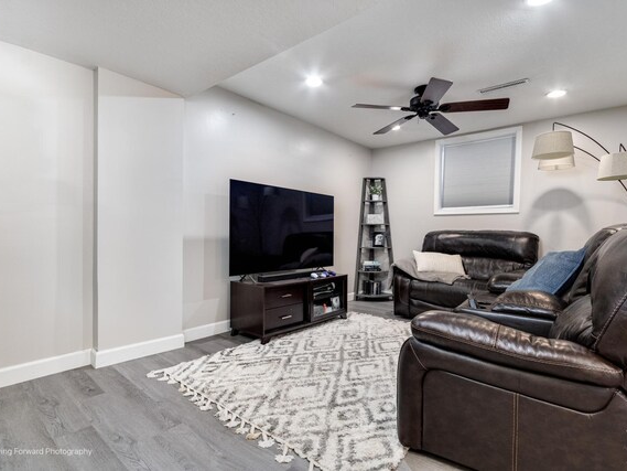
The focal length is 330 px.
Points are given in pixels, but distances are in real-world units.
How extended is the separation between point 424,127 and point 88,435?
4.54m

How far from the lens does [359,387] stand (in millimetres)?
2166

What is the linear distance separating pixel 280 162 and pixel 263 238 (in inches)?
46.4

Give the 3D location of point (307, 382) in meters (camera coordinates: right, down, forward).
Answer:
(-0.04, 1.00, 2.24)

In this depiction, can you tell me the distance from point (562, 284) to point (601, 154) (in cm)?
261

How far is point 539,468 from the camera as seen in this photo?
3.85 feet

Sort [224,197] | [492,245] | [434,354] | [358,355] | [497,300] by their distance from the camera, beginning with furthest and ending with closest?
1. [492,245]
2. [224,197]
3. [358,355]
4. [497,300]
5. [434,354]

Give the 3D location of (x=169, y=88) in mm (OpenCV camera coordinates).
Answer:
(-1263, -1287, 2905)

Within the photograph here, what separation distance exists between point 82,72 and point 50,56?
198 millimetres

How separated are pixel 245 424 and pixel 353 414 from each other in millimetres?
595

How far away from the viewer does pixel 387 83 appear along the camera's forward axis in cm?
316

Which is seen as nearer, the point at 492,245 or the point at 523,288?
the point at 523,288

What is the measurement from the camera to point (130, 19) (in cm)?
197

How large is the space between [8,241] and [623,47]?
4.68 m

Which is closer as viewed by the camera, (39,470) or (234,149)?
(39,470)

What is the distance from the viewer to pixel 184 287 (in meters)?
3.15

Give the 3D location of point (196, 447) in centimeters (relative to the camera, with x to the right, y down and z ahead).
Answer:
(-56, 102, 159)

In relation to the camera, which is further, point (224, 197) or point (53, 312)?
point (224, 197)

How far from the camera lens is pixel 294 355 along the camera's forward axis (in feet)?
8.97

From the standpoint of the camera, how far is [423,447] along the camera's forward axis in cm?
146

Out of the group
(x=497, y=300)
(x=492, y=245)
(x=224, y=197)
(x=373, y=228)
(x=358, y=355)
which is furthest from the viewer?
(x=373, y=228)

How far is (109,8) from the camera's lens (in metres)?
1.87

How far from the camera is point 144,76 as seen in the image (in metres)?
2.69
